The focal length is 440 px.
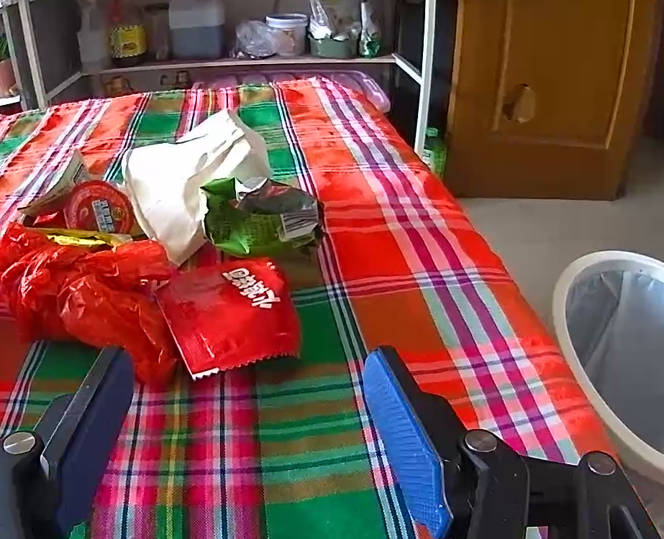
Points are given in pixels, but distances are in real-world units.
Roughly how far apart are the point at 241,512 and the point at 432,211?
0.238 meters

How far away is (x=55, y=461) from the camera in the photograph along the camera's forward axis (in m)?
0.063

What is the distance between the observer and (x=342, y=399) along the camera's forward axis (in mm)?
187

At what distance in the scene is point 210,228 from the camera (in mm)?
226

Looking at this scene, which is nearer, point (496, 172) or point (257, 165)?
point (257, 165)

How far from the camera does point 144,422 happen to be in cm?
16.9

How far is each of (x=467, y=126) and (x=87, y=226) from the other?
1203 mm

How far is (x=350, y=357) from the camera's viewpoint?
8.10 inches

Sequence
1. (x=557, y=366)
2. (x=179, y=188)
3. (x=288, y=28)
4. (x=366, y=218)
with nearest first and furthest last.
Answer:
1. (x=557, y=366)
2. (x=179, y=188)
3. (x=366, y=218)
4. (x=288, y=28)

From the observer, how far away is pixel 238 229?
0.227 meters

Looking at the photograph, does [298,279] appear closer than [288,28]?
Yes

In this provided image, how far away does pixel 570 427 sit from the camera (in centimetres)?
17.8

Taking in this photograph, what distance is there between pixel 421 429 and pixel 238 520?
0.311ft

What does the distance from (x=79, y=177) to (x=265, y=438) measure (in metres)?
0.196

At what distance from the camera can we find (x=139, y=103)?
0.458 m

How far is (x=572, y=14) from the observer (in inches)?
40.35

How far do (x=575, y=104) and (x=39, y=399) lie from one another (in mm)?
1525

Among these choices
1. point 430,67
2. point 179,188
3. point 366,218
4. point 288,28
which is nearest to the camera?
point 179,188

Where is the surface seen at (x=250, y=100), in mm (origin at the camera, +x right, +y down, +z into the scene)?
(-91, -198, 485)

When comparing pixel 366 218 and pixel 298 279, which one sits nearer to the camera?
pixel 298 279

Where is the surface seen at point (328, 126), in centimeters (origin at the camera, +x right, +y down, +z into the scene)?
(-0.1, -14.3, 42.9)

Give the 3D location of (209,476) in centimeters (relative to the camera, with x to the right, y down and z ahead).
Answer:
(-4.4, 8.1, 15.3)

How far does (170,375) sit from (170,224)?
104mm
